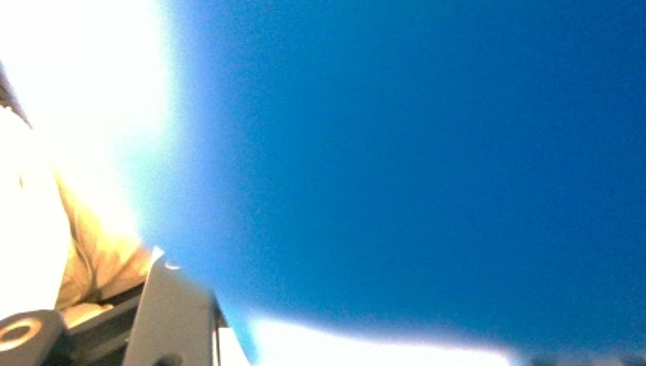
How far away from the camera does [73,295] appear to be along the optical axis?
0.322m

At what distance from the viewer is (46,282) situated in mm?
282

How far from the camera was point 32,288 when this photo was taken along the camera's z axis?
27.1cm

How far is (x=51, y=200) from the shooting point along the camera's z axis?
316mm

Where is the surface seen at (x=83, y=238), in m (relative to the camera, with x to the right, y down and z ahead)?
(-0.251, 0.059, 0.344)

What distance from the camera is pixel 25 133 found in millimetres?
350

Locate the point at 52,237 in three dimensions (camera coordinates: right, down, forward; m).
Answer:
(-0.247, 0.050, 0.301)

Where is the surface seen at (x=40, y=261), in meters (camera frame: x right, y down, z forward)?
(-0.244, 0.069, 0.284)

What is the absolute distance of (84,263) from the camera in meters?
0.341

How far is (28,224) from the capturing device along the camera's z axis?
0.954 ft

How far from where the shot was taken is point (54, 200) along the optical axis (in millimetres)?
320

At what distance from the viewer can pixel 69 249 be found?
1.056 ft
